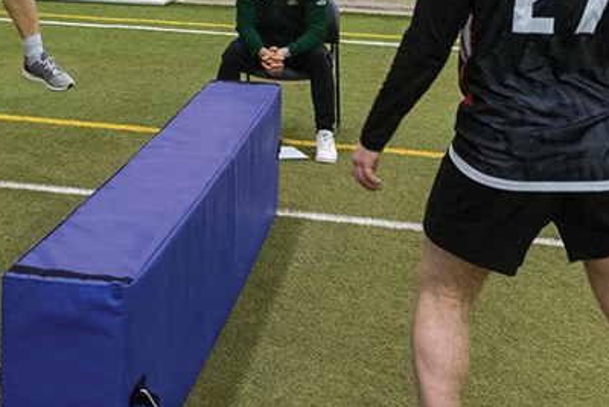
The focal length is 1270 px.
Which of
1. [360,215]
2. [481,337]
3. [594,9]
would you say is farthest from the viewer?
[360,215]

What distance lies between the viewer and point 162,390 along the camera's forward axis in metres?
3.34

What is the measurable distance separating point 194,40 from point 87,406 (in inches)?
312

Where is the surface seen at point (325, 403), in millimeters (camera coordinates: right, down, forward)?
(58, 582, 3779)

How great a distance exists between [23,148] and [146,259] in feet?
12.7

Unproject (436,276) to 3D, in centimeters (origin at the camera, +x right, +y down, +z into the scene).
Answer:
(32, 18, 314)

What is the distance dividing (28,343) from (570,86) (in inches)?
54.8

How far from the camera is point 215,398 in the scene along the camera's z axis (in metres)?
3.76

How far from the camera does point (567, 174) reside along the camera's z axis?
114 inches

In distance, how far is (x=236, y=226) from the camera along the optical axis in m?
4.40

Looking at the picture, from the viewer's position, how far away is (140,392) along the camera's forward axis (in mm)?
3090

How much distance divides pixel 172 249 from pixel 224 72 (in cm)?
369

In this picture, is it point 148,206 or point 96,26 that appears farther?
point 96,26

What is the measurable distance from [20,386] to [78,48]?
7.41 m

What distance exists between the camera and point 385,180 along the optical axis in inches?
254

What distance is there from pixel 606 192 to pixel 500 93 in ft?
1.07

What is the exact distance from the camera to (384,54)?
10.4m

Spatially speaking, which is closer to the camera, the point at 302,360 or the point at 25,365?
the point at 25,365

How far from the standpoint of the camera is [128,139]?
7.10 m

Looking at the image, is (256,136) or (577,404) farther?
(256,136)

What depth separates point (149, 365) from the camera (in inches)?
125

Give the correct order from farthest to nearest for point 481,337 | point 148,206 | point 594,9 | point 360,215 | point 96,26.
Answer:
point 96,26, point 360,215, point 481,337, point 148,206, point 594,9

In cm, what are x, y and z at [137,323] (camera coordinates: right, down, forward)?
(-40, 29, 303)
